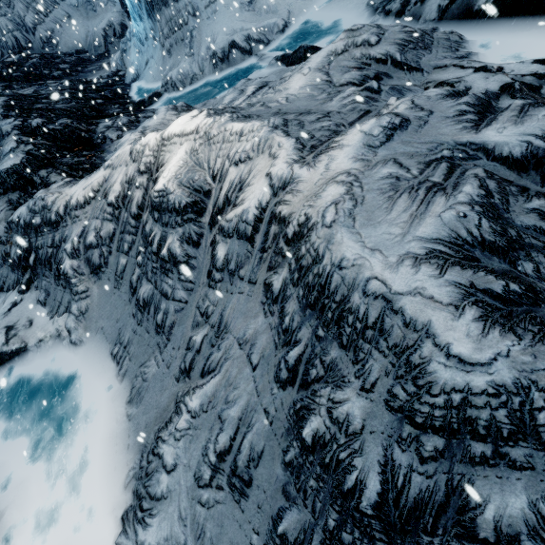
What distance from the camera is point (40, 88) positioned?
1320 centimetres

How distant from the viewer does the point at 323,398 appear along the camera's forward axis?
2.26 metres

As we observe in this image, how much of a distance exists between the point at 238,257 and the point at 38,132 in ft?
29.6

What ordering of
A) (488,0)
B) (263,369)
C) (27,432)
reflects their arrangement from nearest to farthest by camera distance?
(263,369) → (27,432) → (488,0)

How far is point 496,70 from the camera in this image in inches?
174

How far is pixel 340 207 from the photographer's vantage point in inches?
102

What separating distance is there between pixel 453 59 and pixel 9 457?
9831 mm

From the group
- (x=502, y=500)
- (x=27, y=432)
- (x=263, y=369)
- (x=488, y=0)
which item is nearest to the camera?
(x=502, y=500)

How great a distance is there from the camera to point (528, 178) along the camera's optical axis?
2.69m

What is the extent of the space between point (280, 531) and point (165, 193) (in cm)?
400

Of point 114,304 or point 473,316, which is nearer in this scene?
point 473,316

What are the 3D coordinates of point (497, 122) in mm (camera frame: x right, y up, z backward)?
(2173, 1450, -2961)

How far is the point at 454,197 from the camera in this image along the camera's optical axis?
235 cm

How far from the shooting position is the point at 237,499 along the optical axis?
274 cm

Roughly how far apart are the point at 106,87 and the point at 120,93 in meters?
1.27

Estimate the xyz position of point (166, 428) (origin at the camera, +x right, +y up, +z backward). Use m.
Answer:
(-1.19, -1.76, -3.41)

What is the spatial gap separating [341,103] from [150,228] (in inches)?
139

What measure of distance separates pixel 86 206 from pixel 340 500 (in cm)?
657

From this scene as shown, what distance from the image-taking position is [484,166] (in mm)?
2809

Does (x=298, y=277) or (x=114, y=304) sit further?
(x=114, y=304)

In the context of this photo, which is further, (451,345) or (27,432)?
(27,432)

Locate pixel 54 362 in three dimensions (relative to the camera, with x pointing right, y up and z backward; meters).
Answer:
(-4.13, -1.71, -5.73)

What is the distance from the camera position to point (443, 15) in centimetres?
622
